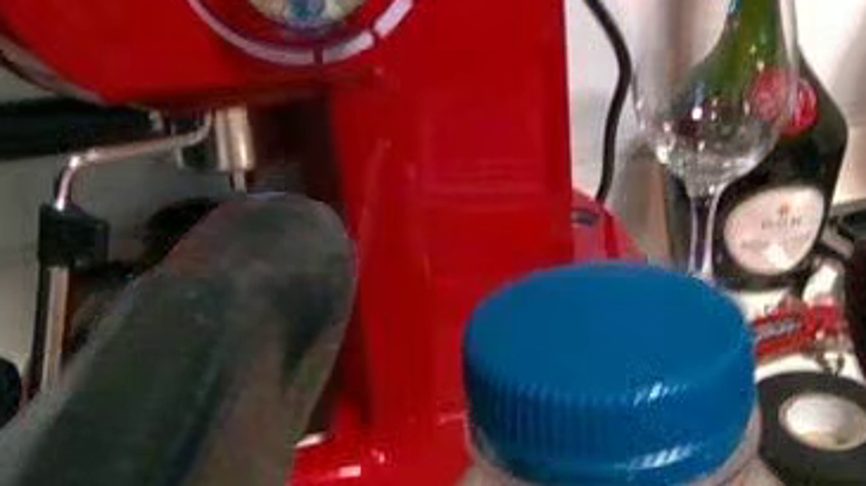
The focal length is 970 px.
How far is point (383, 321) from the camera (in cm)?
35.0
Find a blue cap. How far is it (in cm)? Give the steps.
Position in the image: (610, 371)
Edges: (466, 380), (750, 380)
Apparent size = 750 - 466 = 284 px
Real size ≈ 2.9 cm
Distance from the camera = focal length · real size / apparent size = 970 · 2.9 / 284 = 9.9 cm
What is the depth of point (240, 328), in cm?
7.2
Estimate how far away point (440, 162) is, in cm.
33.0
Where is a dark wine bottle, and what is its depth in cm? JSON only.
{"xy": [774, 209], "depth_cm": 49.1}
